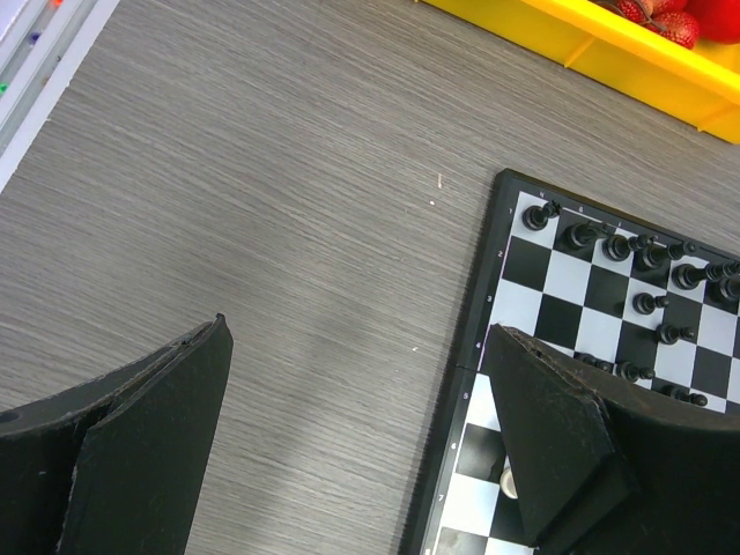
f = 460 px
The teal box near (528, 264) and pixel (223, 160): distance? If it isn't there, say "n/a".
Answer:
n/a
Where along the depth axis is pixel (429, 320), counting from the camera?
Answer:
Roughly 303 mm.
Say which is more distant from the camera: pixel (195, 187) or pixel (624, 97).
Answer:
Pixel (624, 97).
